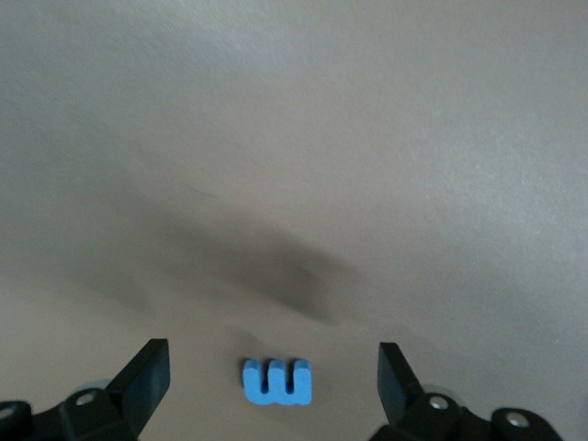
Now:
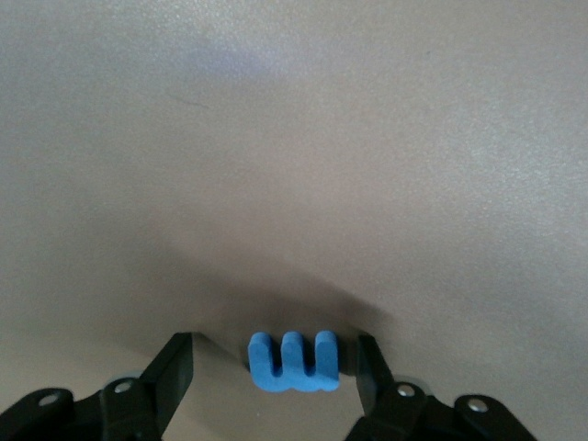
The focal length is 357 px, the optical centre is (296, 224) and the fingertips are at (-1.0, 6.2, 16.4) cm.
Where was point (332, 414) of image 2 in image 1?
[306, 422]
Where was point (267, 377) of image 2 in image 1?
[257, 393]
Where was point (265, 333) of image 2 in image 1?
[255, 360]
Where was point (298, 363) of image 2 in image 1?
[281, 384]
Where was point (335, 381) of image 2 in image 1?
[308, 397]
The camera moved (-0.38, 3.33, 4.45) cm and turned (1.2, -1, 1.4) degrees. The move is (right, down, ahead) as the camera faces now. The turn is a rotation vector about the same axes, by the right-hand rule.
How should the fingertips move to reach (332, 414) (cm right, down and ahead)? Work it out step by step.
Same point in image 1: (306, 422)
Lens distortion: small
Corrected for the turn = (306, 422) rotated by (-1.2, 1, -1.4) degrees = (317, 432)
Shift in y = 432 - 414 = 18 px
Pixels from centre = 432 - 224 = 208 px
Depth = (focal length * move down - pixels from centre * move ahead) / shift = (357 * 3.33 - 208 * 4.45) / 18 = (1188.81 - 925.6) / 18 = 263.21 / 18 = 14.6 cm
Right of the camera = (x - centre x) * depth / focal length = (332 - 296) * 14.6 / 357 = 1.5 cm
Down from the camera = (y - centre y) * depth / focal length = (414 - 224) * 14.6 / 357 = 7.8 cm
From the fingertips = (right, down, depth) - fingertips = (1.5, 7.8, 14.6) - (-1.0, 6.2, 16.4) = (2.5, 1.6, -1.8) cm
Between the fingers? maybe
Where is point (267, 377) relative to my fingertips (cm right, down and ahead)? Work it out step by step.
Same point in image 1: (257, 393)
Lens distortion: small
Corrected for the turn = (257, 393) rotated by (-1.2, 1, -1.4) degrees = (267, 403)
Shift in y = 403 - 377 = 26 px
Pixels from centre = 403 - 224 = 179 px
Depth = (focal length * move down - pixels from centre * move ahead) / shift = (357 * 3.33 - 179 * 4.45) / 26 = (1188.81 - 796.55) / 26 = 392.26 / 26 = 15.1 cm
Right of the camera = (x - centre x) * depth / focal length = (267 - 296) * 15.1 / 357 = -1.2 cm
Down from the camera = (y - centre y) * depth / focal length = (377 - 224) * 15.1 / 357 = 6.5 cm
From the fingertips = (right, down, depth) - fingertips = (-1.2, 6.5, 15.1) - (-1.0, 6.2, 16.4) = (-0.2, 0.3, -1.3) cm
Between the fingers? yes
